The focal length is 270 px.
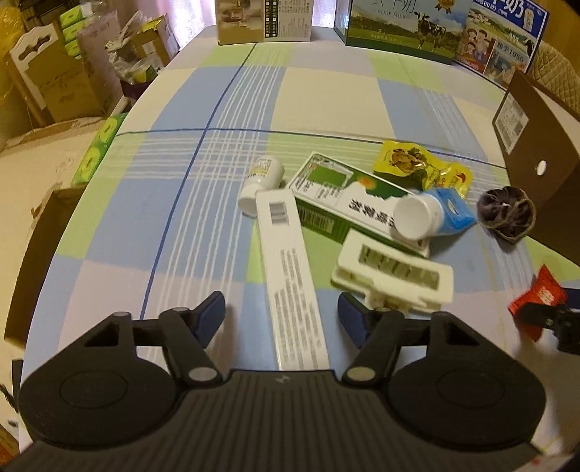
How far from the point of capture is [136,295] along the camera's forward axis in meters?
0.179

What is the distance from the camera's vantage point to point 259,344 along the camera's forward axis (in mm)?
165

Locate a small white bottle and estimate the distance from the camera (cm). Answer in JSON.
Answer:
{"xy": [261, 181], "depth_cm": 20.6}

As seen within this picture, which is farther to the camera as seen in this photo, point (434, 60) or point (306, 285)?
point (434, 60)

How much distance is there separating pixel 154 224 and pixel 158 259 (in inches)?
1.35

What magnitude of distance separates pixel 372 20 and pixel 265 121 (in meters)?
0.360

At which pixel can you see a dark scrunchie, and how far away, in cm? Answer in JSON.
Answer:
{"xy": [508, 214], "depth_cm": 19.0}

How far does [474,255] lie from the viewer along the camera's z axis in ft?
0.665

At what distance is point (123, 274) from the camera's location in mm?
187

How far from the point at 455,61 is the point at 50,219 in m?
1.008

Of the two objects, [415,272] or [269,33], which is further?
[269,33]

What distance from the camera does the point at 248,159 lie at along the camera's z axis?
0.840 ft

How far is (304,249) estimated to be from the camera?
0.161 m

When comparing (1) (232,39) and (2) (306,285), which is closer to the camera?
(2) (306,285)

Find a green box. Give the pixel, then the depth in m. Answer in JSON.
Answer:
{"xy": [326, 196], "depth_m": 0.194}

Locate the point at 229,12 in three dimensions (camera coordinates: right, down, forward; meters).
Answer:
(-0.098, -0.398, 0.367)

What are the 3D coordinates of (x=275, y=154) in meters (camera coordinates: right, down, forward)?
(-0.007, -0.075, 0.260)

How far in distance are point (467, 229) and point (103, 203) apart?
0.358 meters

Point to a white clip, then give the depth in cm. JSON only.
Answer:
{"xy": [394, 279], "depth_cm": 16.1}

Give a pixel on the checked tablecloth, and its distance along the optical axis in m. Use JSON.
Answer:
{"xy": [203, 203], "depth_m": 0.227}

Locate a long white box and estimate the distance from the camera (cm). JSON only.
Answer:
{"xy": [290, 275], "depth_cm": 15.2}

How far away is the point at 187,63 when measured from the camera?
382 mm

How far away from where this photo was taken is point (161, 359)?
0.151m
